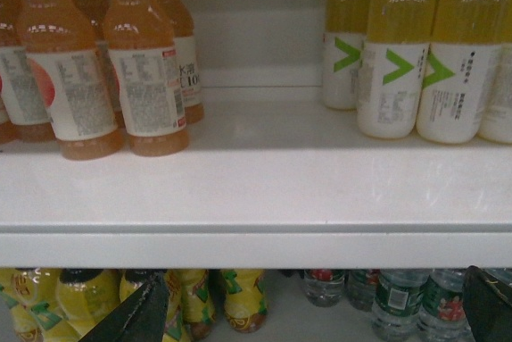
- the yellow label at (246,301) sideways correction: 2.2 inches left
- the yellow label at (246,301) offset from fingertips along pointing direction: 11.6 inches
